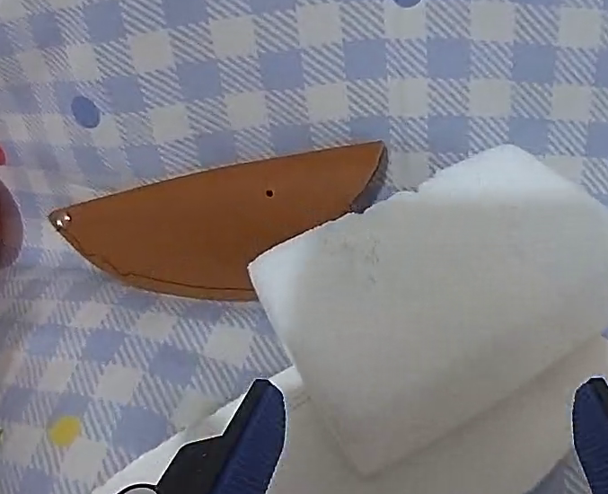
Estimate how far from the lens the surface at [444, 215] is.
Approx. 15.0 cm.

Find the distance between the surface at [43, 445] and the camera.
Approx. 15.0 cm.

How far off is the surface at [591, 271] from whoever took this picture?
Approx. 12.9 cm.

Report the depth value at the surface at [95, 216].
Approx. 22.1 cm.

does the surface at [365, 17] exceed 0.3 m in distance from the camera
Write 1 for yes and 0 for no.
0

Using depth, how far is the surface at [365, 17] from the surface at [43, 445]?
Approx. 17.3 cm.

